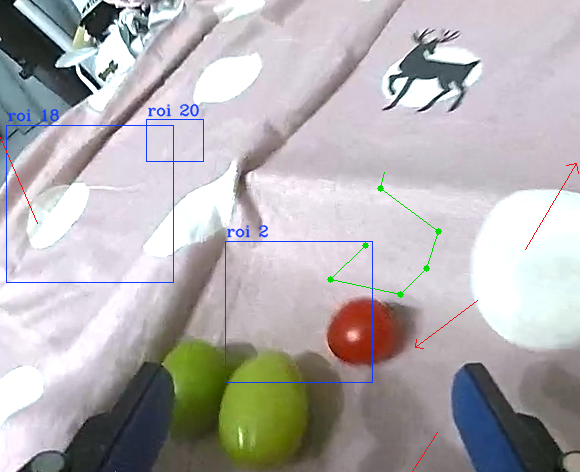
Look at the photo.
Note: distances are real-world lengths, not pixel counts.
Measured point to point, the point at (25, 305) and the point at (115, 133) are 7 in apart.
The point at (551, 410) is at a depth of 6 in.
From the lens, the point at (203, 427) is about 8 in away.
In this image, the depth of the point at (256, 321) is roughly 9 in.
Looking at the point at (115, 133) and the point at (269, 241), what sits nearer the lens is the point at (269, 241).
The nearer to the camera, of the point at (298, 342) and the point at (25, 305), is the point at (298, 342).
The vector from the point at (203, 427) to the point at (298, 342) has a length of 2 in.
